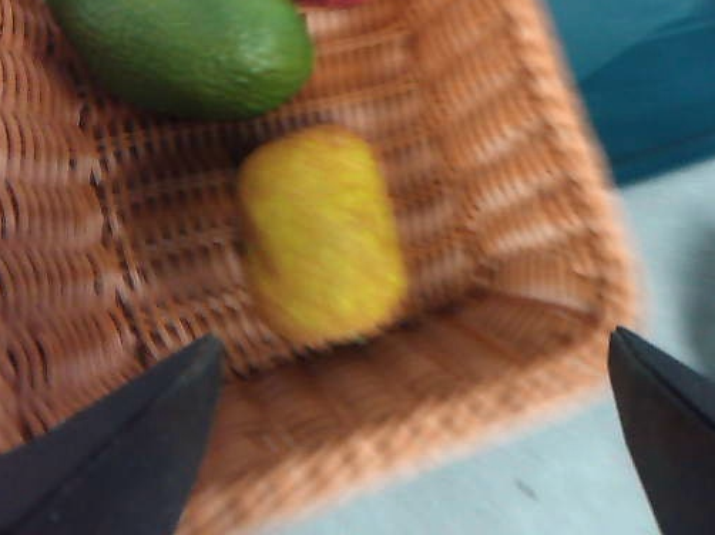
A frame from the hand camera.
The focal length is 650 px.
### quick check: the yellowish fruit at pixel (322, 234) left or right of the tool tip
left

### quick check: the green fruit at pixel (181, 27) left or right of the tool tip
left

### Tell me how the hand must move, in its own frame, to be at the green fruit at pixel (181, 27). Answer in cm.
7.4cm to the left; 4.9cm up; 9.9cm forward

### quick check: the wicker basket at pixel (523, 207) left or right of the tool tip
right

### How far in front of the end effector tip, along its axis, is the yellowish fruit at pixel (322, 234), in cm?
7.7cm

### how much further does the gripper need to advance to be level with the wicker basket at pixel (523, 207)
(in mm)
119mm

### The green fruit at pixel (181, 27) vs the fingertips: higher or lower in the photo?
higher

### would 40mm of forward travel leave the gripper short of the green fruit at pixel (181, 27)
yes

